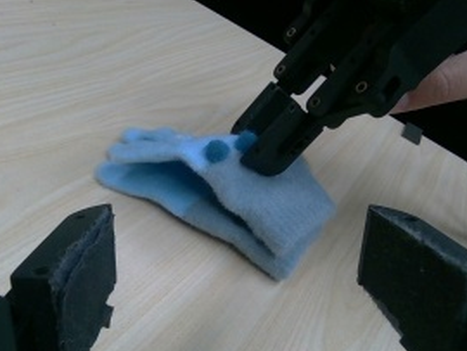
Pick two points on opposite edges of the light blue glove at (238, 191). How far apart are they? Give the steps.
Real span ≈ 13.7 cm
Edges: (126, 130), (317, 234)
Span in pixels = sqrt((317 - 126)^2 + (234 - 130)^2) = 217 px
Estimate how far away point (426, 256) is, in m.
0.08
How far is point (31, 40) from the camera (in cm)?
30.1
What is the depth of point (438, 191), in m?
0.35
